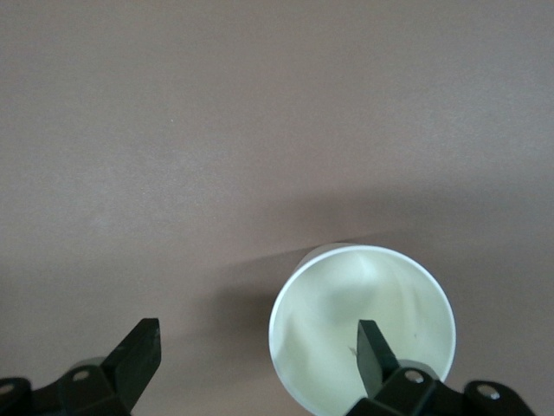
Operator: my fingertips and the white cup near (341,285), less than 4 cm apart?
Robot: Nope
